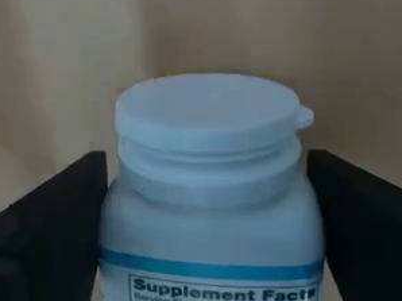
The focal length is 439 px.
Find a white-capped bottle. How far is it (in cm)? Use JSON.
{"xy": [207, 204], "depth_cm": 8.0}
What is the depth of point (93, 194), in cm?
8.9
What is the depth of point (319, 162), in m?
0.098
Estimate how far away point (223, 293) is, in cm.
7.9
